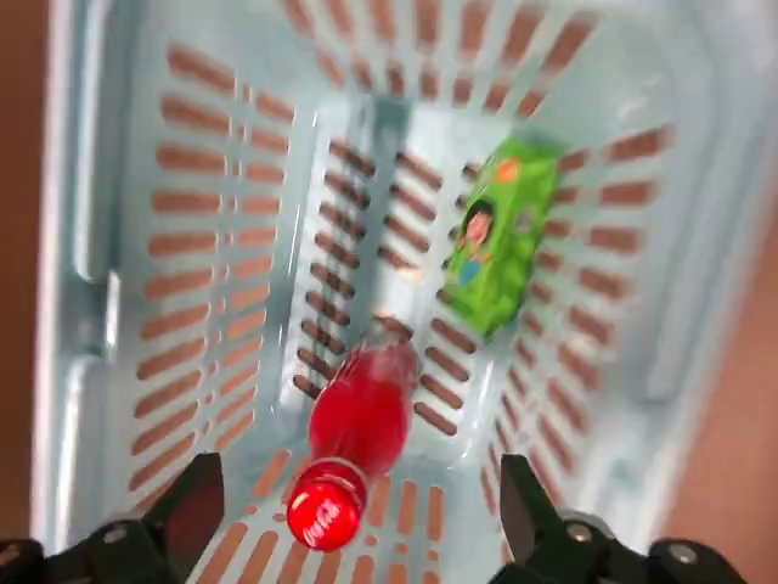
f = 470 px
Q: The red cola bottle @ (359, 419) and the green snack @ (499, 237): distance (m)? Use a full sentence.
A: The distance from the red cola bottle @ (359, 419) to the green snack @ (499, 237) is 0.14 meters.
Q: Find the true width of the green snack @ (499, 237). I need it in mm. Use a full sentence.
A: The width across the green snack @ (499, 237) works out to 50 millimeters.
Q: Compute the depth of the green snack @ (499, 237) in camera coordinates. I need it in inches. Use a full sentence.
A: Looking through the camera, the green snack @ (499, 237) is about 11 inches away.
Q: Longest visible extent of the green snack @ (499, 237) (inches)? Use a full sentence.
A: End to end, the green snack @ (499, 237) spans about 5 inches.
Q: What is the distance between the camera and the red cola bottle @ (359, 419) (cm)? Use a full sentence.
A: The range from the camera to the red cola bottle @ (359, 419) is 20 centimeters.
